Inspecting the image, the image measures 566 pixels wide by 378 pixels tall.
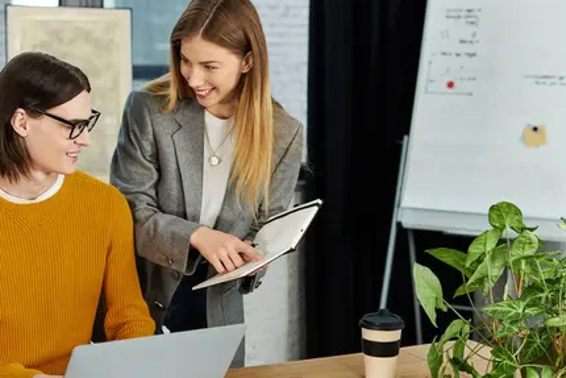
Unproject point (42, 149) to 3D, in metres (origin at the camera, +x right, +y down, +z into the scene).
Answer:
(-0.45, -0.07, 2.02)

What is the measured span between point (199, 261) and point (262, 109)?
0.35 meters

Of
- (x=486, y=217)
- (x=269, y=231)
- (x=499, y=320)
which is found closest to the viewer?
(x=499, y=320)

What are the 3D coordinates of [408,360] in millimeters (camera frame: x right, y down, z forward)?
(251, 342, 2162)

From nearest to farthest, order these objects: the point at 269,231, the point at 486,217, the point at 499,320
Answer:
the point at 499,320 < the point at 269,231 < the point at 486,217

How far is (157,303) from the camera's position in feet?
7.75

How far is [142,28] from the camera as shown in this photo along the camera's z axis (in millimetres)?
4152

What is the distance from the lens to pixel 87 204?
2138 mm

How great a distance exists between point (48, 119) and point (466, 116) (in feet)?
6.61

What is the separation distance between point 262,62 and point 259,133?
6.0 inches

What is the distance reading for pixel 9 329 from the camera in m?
2.04

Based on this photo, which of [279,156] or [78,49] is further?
[78,49]

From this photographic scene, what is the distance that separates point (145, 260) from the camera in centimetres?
238

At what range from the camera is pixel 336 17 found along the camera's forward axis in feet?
13.1

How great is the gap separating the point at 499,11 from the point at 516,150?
49 cm

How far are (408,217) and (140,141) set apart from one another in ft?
5.32

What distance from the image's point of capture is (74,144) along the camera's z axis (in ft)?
6.65

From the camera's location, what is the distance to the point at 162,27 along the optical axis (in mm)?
4170

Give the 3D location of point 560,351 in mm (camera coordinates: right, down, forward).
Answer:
(443, 259, 1741)

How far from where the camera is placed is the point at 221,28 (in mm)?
2220

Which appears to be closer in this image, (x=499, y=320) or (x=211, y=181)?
(x=499, y=320)

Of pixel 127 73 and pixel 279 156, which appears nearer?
pixel 279 156

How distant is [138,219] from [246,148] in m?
0.28
